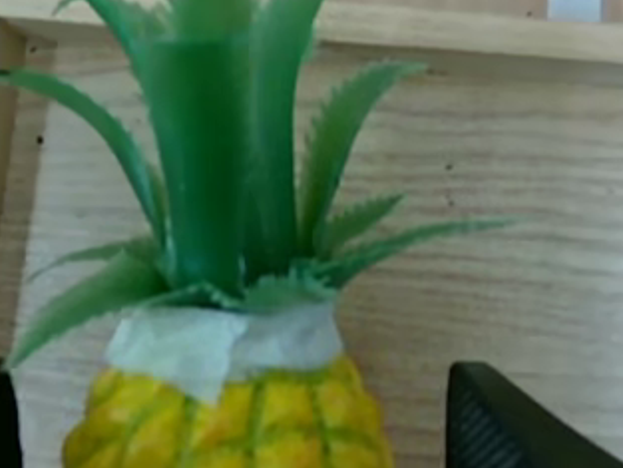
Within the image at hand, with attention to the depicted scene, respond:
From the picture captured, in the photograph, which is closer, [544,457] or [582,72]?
[544,457]

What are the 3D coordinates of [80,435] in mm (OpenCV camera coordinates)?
(-34, 30, 117)

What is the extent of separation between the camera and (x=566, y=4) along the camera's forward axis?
0.565 ft

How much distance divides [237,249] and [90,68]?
8.1 cm

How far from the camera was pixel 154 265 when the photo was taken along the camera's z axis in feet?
0.391

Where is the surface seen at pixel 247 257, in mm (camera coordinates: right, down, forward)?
(-9, 3, 114)

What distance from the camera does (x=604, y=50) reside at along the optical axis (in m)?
0.148

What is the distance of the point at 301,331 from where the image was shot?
114mm

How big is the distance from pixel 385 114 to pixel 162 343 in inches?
3.01

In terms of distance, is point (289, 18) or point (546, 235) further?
point (546, 235)

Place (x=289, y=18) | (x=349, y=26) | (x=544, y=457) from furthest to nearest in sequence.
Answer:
(x=349, y=26), (x=289, y=18), (x=544, y=457)

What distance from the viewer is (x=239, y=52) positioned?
9.4cm

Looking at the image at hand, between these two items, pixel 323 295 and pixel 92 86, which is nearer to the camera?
pixel 323 295

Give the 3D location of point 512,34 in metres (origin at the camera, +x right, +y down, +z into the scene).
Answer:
(0.039, -0.039, 0.149)

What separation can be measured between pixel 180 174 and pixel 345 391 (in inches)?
1.66

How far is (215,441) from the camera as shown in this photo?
10.8 cm

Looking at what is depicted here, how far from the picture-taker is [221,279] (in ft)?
0.370

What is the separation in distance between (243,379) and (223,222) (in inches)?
0.89

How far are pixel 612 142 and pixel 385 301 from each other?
0.190ft

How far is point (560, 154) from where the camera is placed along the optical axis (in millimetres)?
161

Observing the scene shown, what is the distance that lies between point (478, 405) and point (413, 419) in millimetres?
58

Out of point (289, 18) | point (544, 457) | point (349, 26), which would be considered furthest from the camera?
point (349, 26)

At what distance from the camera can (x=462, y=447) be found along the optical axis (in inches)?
4.36
